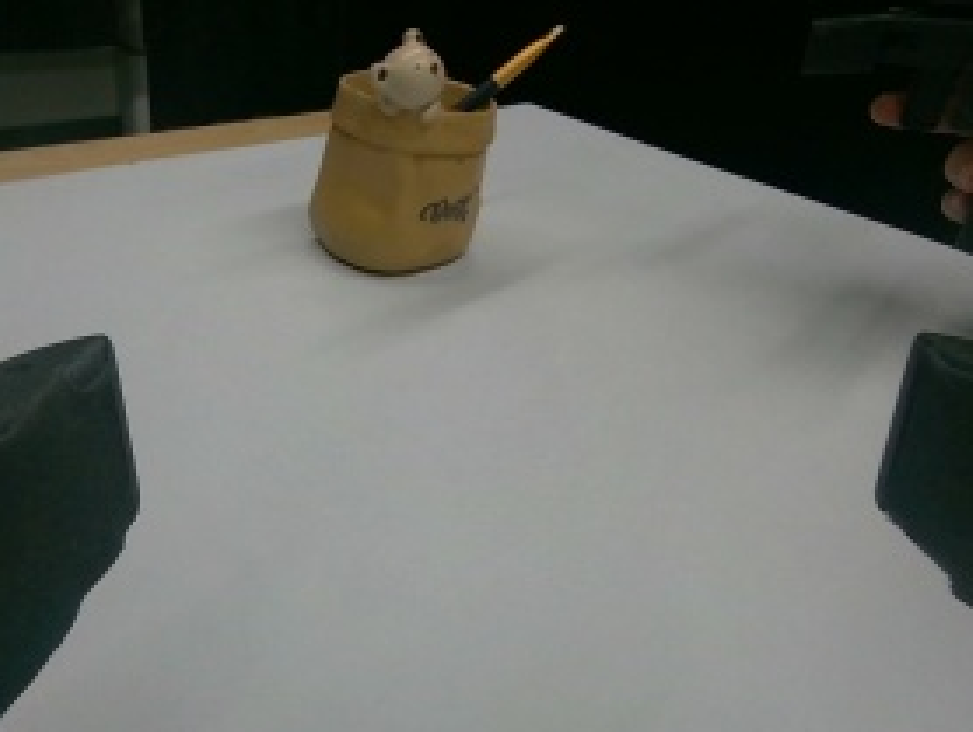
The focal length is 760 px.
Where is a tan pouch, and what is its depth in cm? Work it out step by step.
Location: (397, 197)
Edge pixels: (322, 160), (477, 188)
Apparent size = √((477 - 322)² + (188 - 160)²) = 158 px
Real size ≈ 7.3 cm
Depth = focal length × real size / apparent size = 760 × 7.3 / 158 = 35.1 cm
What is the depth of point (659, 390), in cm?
32.3
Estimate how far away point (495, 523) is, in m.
0.238
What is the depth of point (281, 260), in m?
0.366
